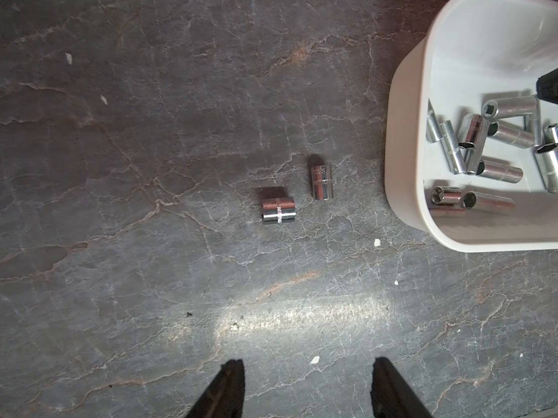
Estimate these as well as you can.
forward gripper travel left to the white storage box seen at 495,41 - 19.4 centimetres
left/right shift for the white storage box - 15.7 centimetres right
remaining fingertip advance to the slim socket seen at 480,201 - 16.5 centimetres
the slim socket seen at 480,201 side relative to gripper (left/right) - right
wrist image vertical delta from the tool axis to the white storage box - 11.8 centimetres up
